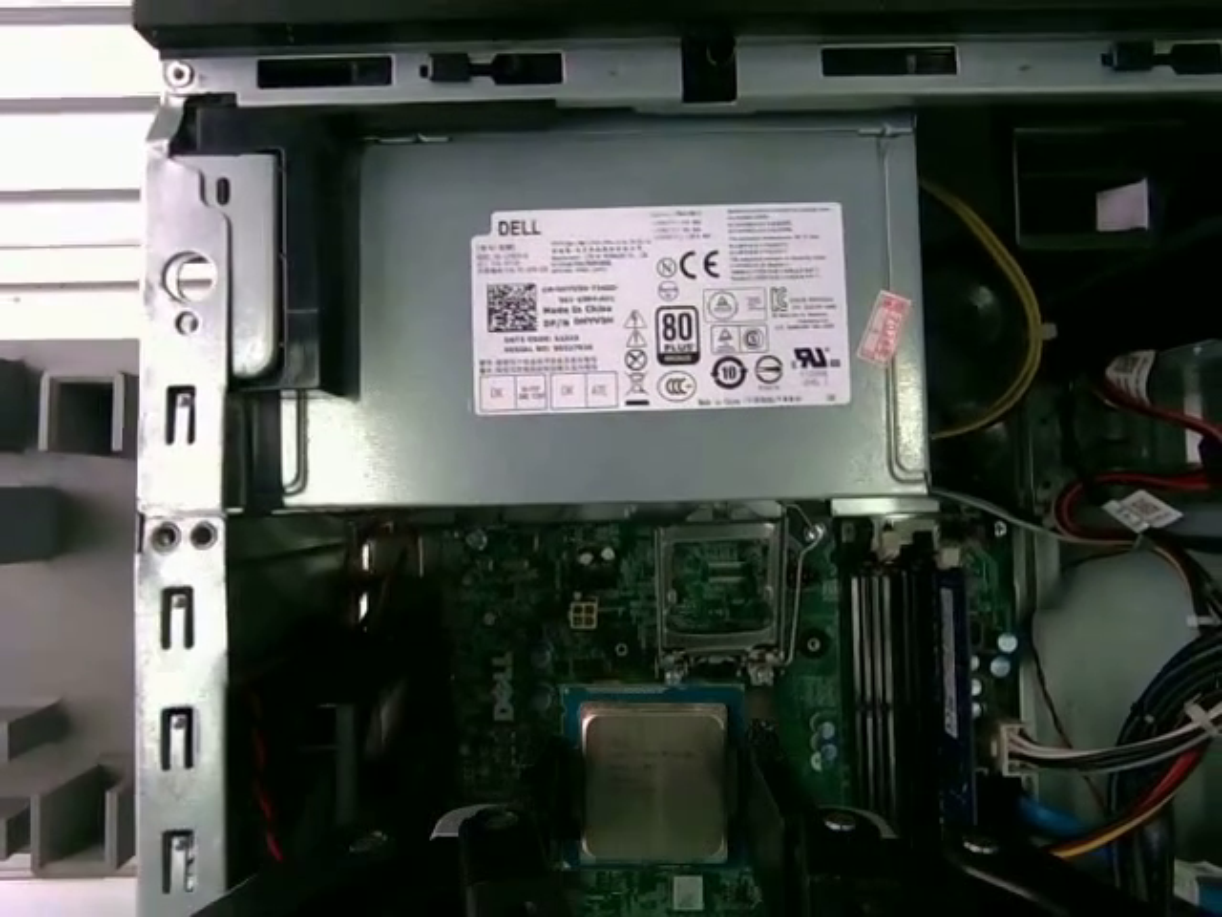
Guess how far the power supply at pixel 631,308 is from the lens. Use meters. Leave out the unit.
0.157
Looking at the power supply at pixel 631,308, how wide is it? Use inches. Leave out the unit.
3.1
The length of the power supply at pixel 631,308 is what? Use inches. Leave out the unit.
4.6
